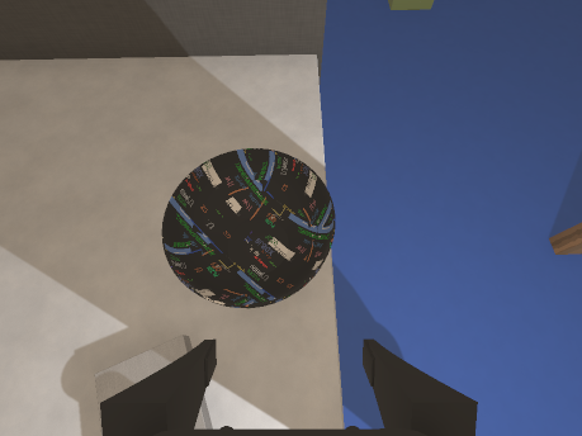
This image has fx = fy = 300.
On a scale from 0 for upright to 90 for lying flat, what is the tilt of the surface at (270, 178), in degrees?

around 29 deg

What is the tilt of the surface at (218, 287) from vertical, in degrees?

around 36 deg

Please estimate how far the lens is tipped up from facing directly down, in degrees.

around 25 deg

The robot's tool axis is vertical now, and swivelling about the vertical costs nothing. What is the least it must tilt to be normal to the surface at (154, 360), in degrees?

around 0 deg

